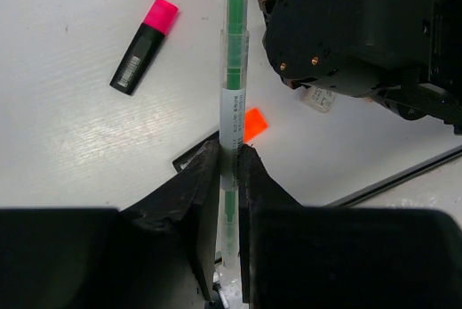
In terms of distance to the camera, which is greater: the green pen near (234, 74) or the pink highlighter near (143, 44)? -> pink highlighter
